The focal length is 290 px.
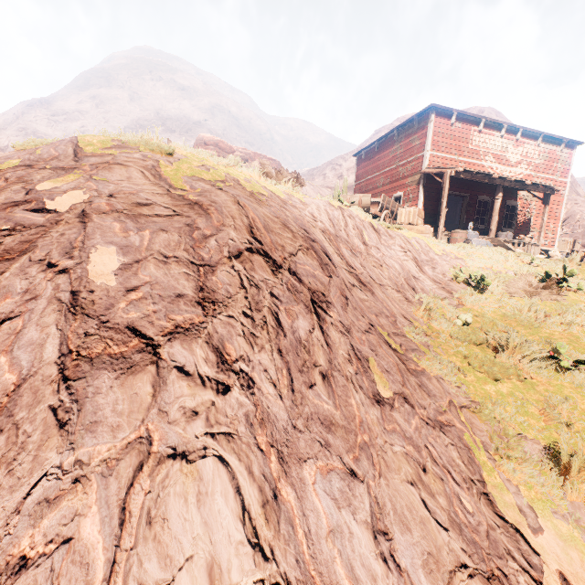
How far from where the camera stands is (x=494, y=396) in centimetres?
348

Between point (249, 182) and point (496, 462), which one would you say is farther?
point (249, 182)

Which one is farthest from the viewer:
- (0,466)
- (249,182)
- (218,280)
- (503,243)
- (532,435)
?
(503,243)

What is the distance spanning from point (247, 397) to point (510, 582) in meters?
2.13

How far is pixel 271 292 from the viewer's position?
2.56 metres

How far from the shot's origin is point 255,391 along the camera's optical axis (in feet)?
5.85

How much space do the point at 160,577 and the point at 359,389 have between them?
1.81m

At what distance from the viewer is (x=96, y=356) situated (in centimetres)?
151

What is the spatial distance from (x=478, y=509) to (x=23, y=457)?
291 cm

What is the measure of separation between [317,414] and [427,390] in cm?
174

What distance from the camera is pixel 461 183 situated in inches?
610

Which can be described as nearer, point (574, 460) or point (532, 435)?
point (574, 460)

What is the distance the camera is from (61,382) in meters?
1.40

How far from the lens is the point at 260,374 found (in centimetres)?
189

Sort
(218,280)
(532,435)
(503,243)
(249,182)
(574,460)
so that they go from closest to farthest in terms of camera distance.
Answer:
(218,280)
(574,460)
(532,435)
(249,182)
(503,243)

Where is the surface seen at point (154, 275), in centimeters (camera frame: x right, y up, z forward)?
(-96, 12, 204)

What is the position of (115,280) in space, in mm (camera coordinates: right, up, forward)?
(-1141, 80, 1888)

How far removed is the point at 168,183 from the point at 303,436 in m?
3.20

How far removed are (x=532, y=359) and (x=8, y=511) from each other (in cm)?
544

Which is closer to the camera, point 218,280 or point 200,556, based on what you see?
point 200,556

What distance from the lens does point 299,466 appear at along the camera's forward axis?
5.43 feet

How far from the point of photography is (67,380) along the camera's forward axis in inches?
55.5

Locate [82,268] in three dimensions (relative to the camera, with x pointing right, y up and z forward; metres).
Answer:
(-1.34, 0.15, 1.86)
